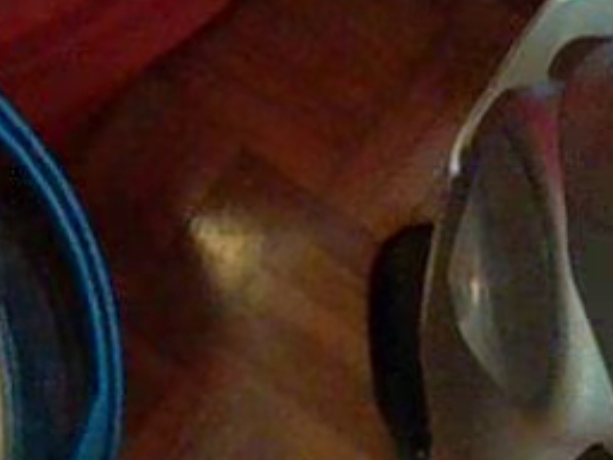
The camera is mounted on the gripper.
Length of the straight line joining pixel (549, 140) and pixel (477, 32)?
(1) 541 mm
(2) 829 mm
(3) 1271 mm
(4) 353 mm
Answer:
4
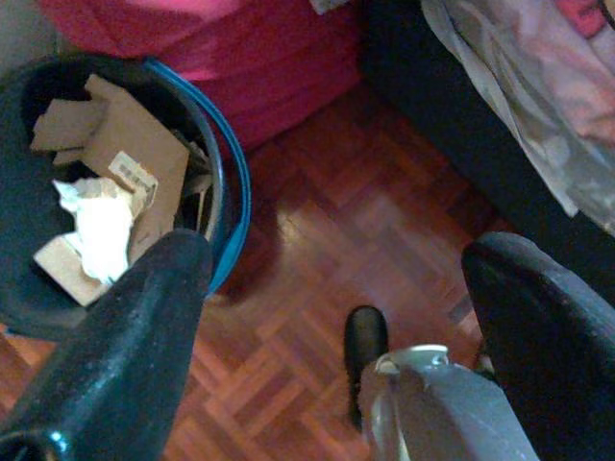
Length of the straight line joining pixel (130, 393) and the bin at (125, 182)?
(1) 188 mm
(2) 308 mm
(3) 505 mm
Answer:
3
